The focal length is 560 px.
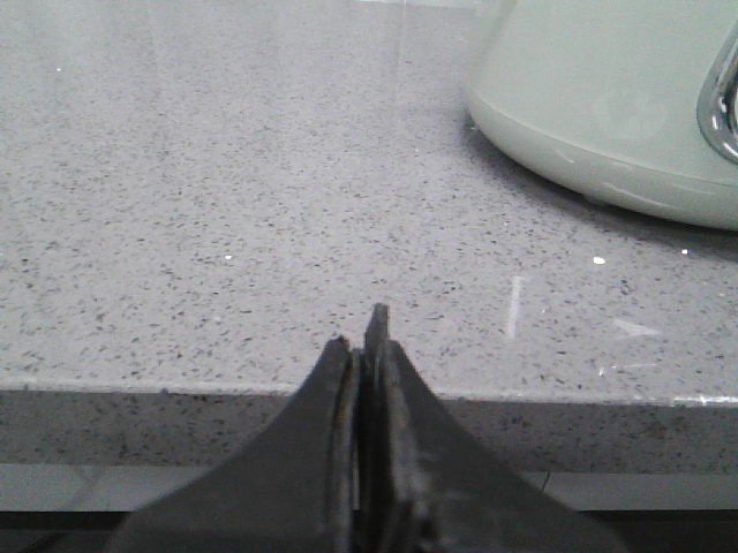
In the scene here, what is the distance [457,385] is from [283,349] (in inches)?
2.31

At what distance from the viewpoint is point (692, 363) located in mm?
198

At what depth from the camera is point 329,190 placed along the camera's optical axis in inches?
11.30

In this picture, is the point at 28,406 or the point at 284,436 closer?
the point at 284,436

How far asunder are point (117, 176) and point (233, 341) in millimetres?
140

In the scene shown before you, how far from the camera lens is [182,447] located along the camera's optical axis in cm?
18.2

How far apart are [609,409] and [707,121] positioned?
124 mm

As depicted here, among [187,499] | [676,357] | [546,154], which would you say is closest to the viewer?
[187,499]

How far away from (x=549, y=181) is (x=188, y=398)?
0.223 meters

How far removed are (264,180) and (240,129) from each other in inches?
2.74

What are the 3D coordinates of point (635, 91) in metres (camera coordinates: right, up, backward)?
(0.110, 0.066, -0.235)

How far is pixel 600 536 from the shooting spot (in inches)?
2.19

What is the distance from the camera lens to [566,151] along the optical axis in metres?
0.262

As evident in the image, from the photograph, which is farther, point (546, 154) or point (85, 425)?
point (546, 154)

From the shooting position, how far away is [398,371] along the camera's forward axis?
0.103 meters

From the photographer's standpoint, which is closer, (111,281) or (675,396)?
(675,396)

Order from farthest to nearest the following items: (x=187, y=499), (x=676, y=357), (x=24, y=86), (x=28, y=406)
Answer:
(x=24, y=86)
(x=676, y=357)
(x=28, y=406)
(x=187, y=499)

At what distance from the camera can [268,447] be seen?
75 mm

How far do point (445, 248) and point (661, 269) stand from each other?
0.093m

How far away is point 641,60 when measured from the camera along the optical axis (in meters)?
0.230

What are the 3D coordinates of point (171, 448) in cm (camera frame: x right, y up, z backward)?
(-6.4, -6.3, -18.2)

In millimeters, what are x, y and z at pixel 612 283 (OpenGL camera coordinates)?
(100, -14, -234)

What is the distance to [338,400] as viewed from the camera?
0.313 feet
